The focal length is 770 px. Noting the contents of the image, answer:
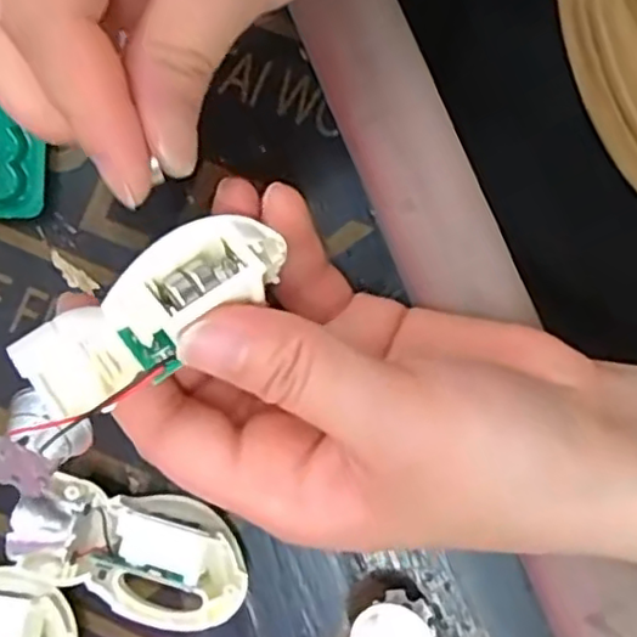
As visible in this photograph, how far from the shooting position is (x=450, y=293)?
23.1 cm

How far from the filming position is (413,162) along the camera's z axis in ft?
0.764

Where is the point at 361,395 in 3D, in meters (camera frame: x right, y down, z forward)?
(0.009, 0.016, 0.168)

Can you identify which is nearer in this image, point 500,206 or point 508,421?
point 508,421

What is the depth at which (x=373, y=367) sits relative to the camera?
6.72 inches

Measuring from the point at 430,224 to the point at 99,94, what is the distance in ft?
0.371

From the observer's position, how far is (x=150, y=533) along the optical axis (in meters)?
0.221

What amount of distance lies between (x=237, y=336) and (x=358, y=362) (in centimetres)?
2.7

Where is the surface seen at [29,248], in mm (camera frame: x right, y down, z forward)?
(-95, -24, 247)

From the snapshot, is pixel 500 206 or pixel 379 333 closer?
pixel 379 333

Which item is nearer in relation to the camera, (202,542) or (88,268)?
(202,542)

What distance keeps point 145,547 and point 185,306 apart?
0.289ft

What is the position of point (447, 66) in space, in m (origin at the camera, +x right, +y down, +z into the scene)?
(0.055, -0.110, 0.326)

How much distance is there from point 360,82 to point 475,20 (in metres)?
0.118

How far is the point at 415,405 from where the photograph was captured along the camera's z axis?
16.7 cm

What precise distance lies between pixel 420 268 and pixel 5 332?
13.4cm

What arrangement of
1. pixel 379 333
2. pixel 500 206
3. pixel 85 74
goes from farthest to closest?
1. pixel 500 206
2. pixel 379 333
3. pixel 85 74

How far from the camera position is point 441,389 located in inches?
6.70

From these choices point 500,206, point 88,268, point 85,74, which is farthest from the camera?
point 500,206

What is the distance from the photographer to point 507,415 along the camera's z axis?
0.555 feet

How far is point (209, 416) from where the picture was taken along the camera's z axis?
189 millimetres

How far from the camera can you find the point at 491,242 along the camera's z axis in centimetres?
23.1

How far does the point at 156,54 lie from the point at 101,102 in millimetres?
18
